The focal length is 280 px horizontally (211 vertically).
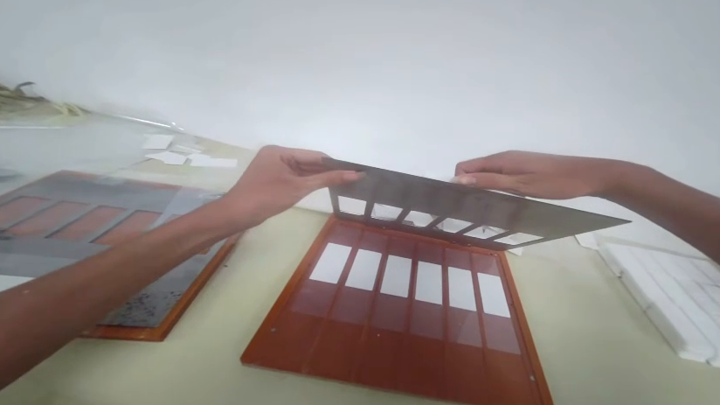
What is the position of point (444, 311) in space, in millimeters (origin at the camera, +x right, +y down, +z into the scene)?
(107, 180, 346)

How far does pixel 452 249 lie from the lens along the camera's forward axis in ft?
1.457

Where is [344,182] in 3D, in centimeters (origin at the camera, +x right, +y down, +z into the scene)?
(-1.4, -2.4, 25.7)

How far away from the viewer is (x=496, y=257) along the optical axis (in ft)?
1.442

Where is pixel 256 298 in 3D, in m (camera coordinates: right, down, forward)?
(-0.115, 0.143, 0.339)

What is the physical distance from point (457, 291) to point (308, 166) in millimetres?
294

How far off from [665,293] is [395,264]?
0.452 m

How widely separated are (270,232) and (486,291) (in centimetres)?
33.7

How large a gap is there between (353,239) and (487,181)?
25.8 cm

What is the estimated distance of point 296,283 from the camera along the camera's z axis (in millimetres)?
358

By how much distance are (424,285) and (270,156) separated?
0.956 ft

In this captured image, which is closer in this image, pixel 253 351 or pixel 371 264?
pixel 253 351

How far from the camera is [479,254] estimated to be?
442 mm

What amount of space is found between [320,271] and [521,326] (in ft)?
0.888

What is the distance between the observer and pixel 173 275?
1.153 ft

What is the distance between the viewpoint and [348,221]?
46.3 cm

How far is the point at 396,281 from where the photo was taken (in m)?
0.376

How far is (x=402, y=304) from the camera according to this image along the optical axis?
34.7 centimetres

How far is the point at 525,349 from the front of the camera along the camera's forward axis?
313 mm
